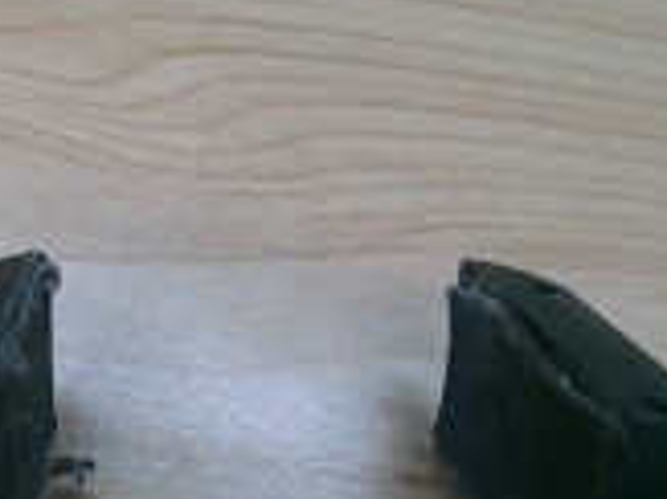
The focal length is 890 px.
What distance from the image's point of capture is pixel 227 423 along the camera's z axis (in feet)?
0.35

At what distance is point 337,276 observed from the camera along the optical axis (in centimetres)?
12.2

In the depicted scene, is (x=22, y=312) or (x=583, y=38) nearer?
(x=22, y=312)

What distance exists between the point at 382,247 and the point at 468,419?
0.04m

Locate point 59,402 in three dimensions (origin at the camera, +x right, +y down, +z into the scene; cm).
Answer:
(-3.4, 1.9, 10.6)

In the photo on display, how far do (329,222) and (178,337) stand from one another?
0.03 meters

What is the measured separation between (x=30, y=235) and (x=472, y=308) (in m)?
0.06

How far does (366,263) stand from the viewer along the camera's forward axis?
12.4cm

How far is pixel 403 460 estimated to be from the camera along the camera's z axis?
0.11 meters

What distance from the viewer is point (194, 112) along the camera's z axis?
0.13 metres

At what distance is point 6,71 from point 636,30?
10.2cm

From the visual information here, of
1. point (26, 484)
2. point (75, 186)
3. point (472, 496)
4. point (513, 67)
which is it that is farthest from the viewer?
point (513, 67)

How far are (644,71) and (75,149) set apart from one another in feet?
0.30

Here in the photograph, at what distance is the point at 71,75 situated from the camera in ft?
0.44

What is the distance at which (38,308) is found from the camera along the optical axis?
0.08m

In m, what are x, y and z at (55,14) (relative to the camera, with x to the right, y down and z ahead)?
(-0.045, -0.038, 0.140)

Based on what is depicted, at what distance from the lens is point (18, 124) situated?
0.414 ft

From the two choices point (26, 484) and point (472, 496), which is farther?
point (472, 496)

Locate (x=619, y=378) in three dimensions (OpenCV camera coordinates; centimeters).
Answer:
(2.2, 1.0, 7.5)

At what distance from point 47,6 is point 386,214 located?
0.06 m

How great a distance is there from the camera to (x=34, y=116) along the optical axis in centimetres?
12.8

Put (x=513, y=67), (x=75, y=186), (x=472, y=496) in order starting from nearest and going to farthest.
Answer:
(x=472, y=496) → (x=75, y=186) → (x=513, y=67)

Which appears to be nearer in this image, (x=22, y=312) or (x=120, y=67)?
(x=22, y=312)
